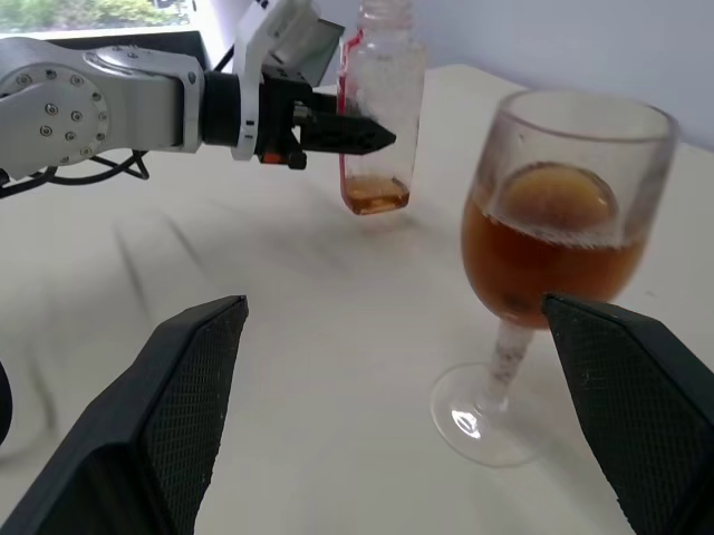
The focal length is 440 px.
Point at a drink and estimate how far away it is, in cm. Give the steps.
Location: (368, 195)
Edges: (343, 195), (408, 195)
Size in the image = 408 - 343 = 65 px
Actual size ≈ 6.1 cm
Distance from the camera = focal length · actual size / size in the image = 440 · 6.1 / 65 = 41.3 cm
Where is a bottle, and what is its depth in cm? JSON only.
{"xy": [383, 69], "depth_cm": 32.4}
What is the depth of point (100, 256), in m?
0.370
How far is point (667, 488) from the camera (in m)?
0.064
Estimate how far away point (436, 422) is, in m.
0.248
